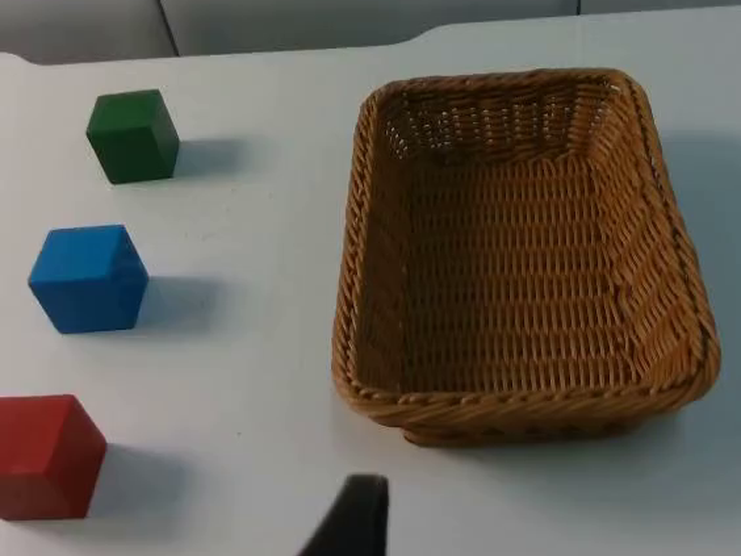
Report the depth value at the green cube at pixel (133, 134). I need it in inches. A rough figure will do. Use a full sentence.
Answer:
The estimated depth of the green cube at pixel (133, 134) from the camera is 24 inches.
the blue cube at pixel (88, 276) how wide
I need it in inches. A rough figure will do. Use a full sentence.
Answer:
The blue cube at pixel (88, 276) is roughly 3 inches across.
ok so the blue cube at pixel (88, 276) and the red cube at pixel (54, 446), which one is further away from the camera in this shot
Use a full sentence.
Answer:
Between the blue cube at pixel (88, 276) and the red cube at pixel (54, 446), the object deeper in the scene is the blue cube.
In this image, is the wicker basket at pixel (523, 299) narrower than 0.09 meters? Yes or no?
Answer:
No.
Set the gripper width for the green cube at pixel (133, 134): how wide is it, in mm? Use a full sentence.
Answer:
A grasp on the green cube at pixel (133, 134) requires a jaw opening of about 68 millimeters.
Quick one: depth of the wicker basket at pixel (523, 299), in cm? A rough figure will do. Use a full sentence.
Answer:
The wicker basket at pixel (523, 299) sits 52 centimeters from the camera.
